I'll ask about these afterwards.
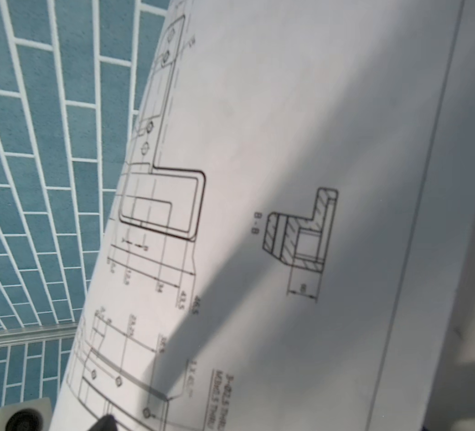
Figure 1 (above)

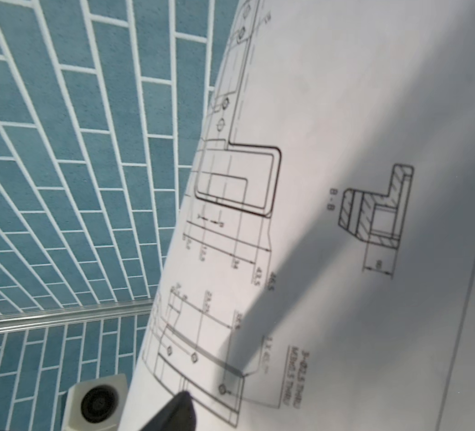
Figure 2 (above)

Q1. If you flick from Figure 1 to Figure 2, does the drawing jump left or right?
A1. right

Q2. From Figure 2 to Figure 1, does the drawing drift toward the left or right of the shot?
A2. left

